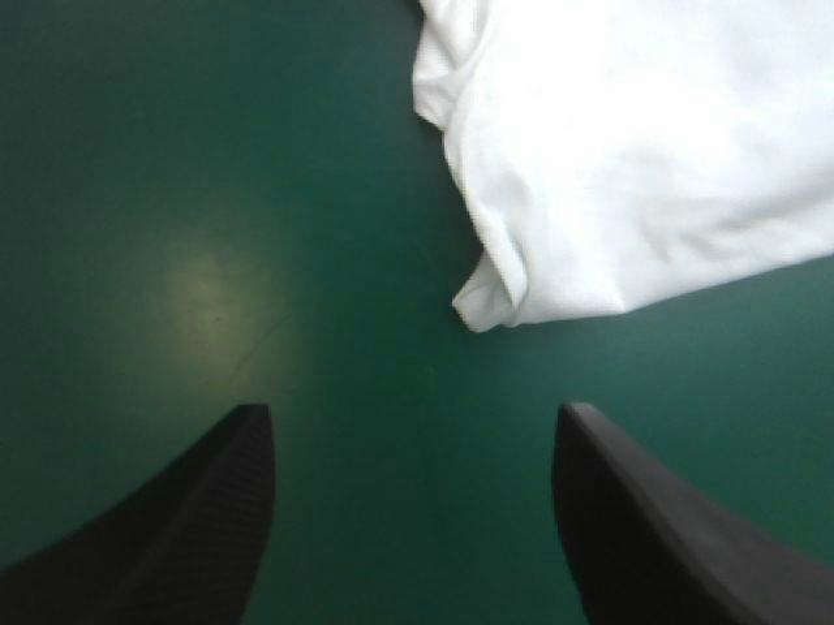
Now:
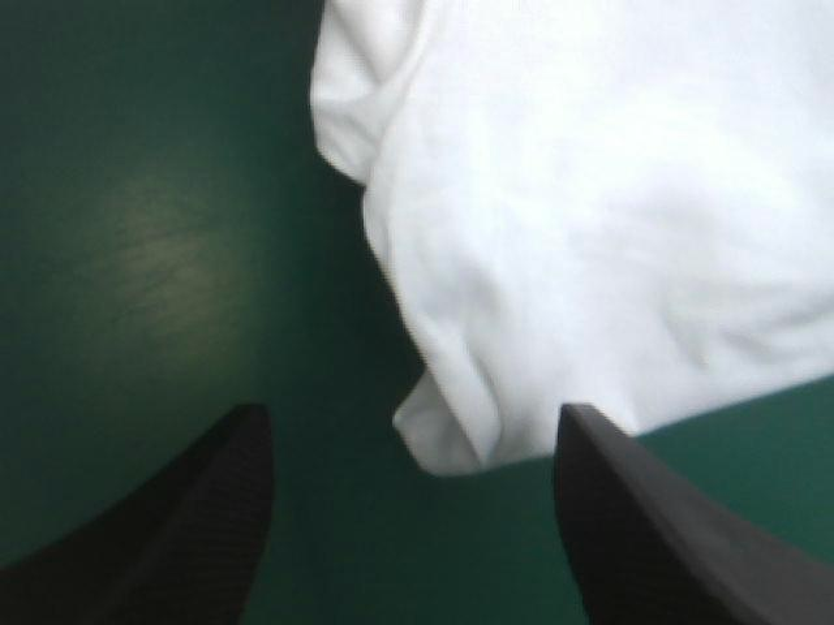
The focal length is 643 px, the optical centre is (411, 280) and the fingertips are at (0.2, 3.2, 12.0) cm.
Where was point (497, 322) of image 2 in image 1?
[527, 210]
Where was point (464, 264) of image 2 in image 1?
[507, 172]
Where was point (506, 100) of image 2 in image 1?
[538, 76]
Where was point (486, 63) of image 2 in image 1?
[526, 54]
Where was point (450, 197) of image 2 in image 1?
[500, 130]
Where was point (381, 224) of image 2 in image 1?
[455, 147]
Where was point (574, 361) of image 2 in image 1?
[578, 252]
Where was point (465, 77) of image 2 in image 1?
[512, 63]
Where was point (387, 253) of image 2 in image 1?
[459, 163]
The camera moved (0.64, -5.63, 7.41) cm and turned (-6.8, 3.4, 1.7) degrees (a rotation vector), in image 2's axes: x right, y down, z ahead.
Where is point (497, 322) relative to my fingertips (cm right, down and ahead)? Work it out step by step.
In image 1: (527, 210)
Lens distortion: small
With the camera's turn undone = (527, 210) rotated by (6.8, -3.4, -1.7) degrees = (487, 129)
Disparity in y = 129 - 322 = -193 px
Pixels from centre = 129 - 280 = -151 px
Depth = (focal length * move down - pixels from centre * move ahead) / disparity = (643 * (-5.63) - (-151) * 7.41) / (-193) = (-3620.09 - (-1118.91)) / (-193) = -2501.18 / (-193) = 13.0 cm
Right of the camera = (x - centre x) * depth / focal length = (497 - 411) * 13.0 / 643 = 1.7 cm
Down from the camera = (y - centre y) * depth / focal length = (322 - 280) * 13.0 / 643 = 0.8 cm
Offset = (right, down, depth) - fingertips = (1.7, 0.8, 13.0) - (0.2, 3.2, 12.0) = (1.5, -2.4, 1.0) cm
Between the fingers? no
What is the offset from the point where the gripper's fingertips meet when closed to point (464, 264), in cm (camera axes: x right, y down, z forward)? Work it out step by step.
In image 1: (507, 172)
Lens distortion: small
With the camera's turn undone = (507, 172) rotated by (6.8, -3.4, -1.7) degrees = (466, 90)
Disparity in y = 90 - 264 = -174 px
Pixels from centre = 90 - 280 = -190 px
Depth = (focal length * move down - pixels from centre * move ahead) / disparity = (643 * (-5.63) - (-190) * 7.41) / (-174) = (-3620.09 - (-1407.9)) / (-174) = -2212.19 / (-174) = 12.7 cm
Right of the camera = (x - centre x) * depth / focal length = (464 - 411) * 12.7 / 643 = 1.0 cm
Down from the camera = (y - centre y) * depth / focal length = (264 - 280) * 12.7 / 643 = -0.3 cm
Offset = (right, down, depth) - fingertips = (1.0, -0.3, 12.7) - (0.2, 3.2, 12.0) = (0.8, -3.5, 0.7) cm
Between the fingers? no
